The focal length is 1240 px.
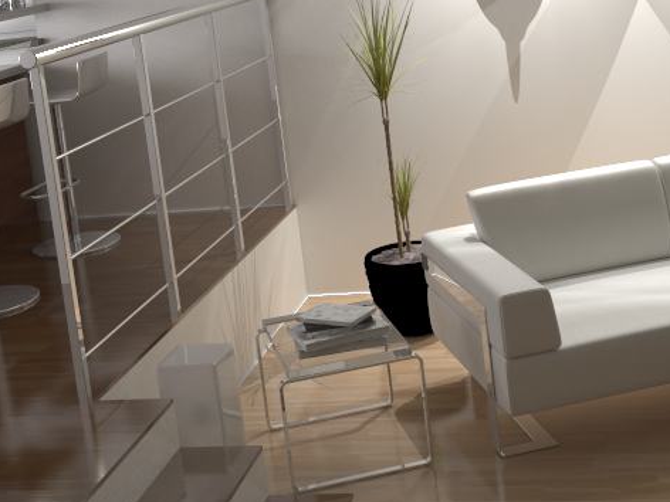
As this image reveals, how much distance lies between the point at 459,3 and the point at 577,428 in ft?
6.91

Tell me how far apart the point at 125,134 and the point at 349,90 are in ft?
3.73

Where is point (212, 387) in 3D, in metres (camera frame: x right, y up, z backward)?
(-0.37, -0.41, -3.89)

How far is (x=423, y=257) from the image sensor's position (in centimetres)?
465

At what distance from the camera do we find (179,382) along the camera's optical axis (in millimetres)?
3907

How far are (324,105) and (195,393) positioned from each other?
7.15 feet

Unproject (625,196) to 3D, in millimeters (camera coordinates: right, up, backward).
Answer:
(1063, 199, -4537)

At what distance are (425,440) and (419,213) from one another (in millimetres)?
1685

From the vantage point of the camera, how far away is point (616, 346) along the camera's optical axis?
3.94m

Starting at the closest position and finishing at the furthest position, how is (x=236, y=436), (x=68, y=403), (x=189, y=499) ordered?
(x=189, y=499) → (x=68, y=403) → (x=236, y=436)

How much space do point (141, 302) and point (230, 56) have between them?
1.57 meters

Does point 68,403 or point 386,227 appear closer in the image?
point 68,403

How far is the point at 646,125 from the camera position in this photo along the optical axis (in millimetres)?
5438

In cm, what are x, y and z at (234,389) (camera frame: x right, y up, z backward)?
(-31, -43, -404)

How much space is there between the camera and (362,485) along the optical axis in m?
4.06

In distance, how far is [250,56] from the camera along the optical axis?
5763 millimetres

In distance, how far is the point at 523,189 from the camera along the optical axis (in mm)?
4494

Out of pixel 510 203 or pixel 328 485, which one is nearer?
pixel 328 485

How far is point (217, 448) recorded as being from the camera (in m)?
3.71

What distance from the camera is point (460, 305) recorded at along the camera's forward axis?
4.26 m

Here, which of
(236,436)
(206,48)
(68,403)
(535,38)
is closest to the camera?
(68,403)

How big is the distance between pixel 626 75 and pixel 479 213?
4.49 feet

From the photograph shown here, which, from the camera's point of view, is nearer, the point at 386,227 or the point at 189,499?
the point at 189,499
